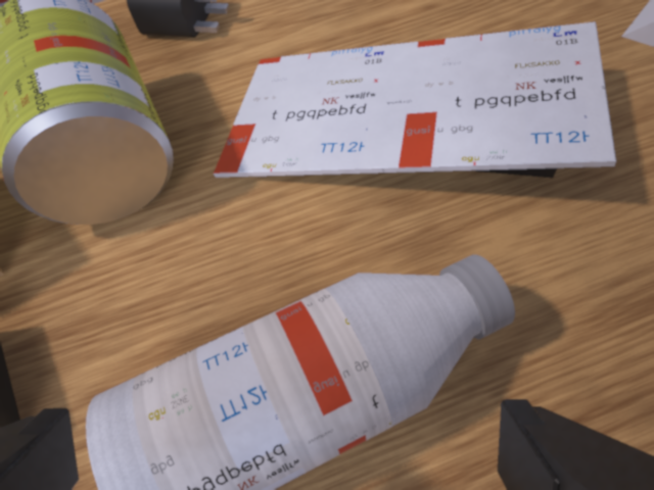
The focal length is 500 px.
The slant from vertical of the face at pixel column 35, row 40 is 88 deg.
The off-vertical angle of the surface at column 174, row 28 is 2 deg.
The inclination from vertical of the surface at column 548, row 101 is 80 deg.
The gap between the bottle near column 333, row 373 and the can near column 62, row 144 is 0.104 m.
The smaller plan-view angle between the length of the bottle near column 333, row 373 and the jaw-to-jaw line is 25 deg.
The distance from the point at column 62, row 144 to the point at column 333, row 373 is 0.155 m.
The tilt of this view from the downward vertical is 33 deg.
